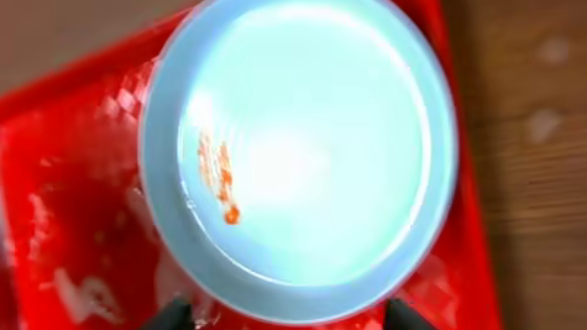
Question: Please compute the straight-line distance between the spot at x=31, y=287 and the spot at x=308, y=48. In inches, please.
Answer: About 12.6 in

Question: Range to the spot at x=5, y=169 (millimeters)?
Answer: About 352 mm

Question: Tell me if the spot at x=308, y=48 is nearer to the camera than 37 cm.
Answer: Yes

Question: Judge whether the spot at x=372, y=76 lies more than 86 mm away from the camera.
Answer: Yes

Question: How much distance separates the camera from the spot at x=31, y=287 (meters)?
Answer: About 0.345 m

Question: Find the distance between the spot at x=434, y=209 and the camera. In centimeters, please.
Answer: About 18.8 cm

